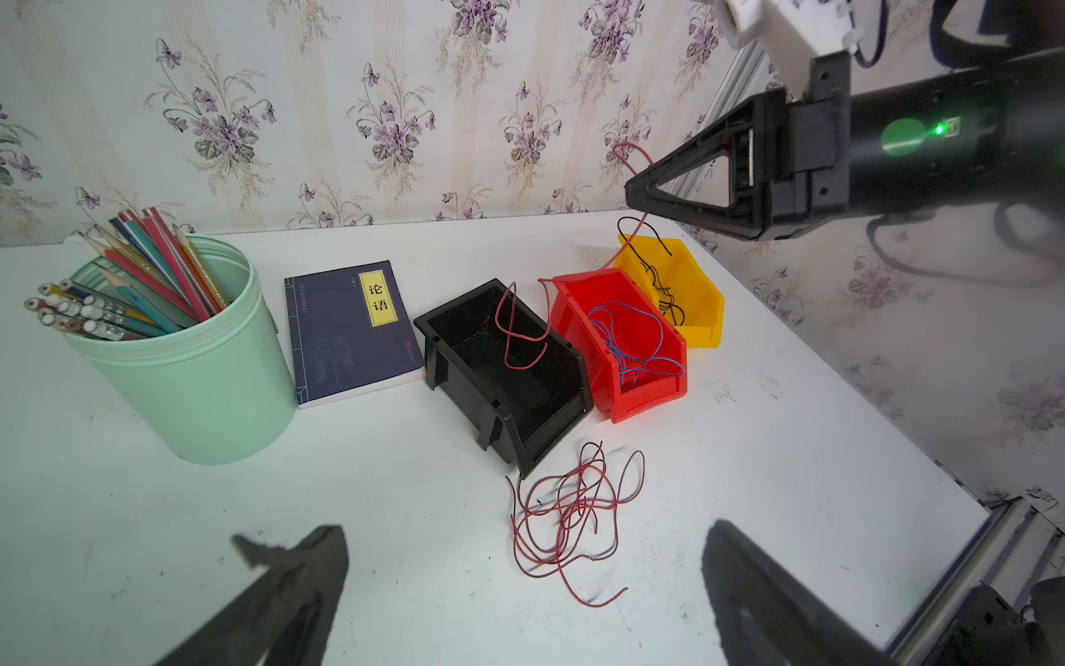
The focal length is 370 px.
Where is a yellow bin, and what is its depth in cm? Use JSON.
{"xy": [705, 301], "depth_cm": 56.6}
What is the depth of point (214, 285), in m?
0.304
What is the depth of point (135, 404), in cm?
26.5
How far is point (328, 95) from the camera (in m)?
0.496
